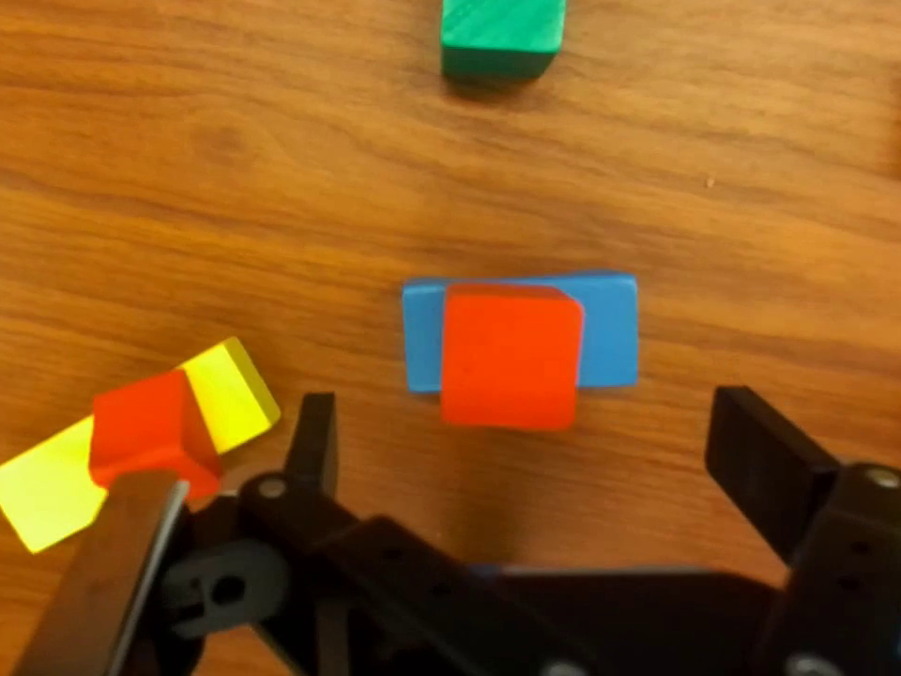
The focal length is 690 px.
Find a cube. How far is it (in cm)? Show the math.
Location: (511, 325)
Edges: (443, 351), (578, 360)
Apparent size = √((578 − 443)² + (360 − 351)²) = 135 px
True size ≈ 3.0 cm
Distance from the camera = focal length × true size ÷ apparent size = 690 × 3.0 ÷ 135 = 15.3 cm
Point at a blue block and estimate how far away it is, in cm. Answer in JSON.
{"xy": [603, 289], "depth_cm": 16.7}
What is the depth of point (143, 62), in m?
0.196
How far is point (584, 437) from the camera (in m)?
0.204
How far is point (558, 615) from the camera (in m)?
0.084
